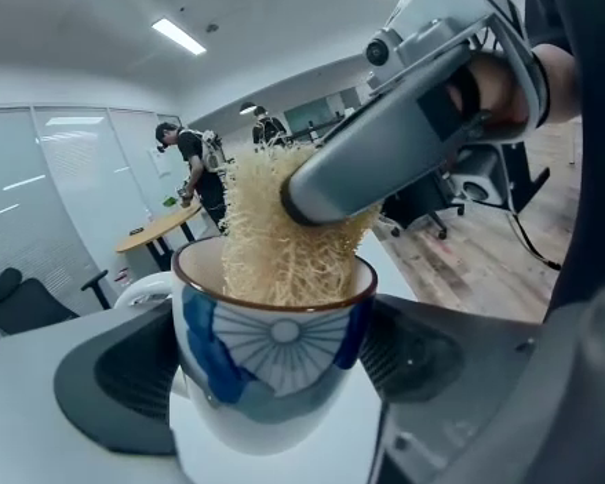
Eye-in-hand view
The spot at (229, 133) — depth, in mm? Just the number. 4946
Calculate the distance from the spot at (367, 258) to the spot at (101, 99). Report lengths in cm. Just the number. 330.8
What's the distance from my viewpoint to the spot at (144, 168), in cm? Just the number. 222.2
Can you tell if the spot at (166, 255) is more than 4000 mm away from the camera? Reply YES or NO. NO
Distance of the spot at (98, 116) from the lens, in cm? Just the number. 144.6
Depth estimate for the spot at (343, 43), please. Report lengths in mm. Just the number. 3014
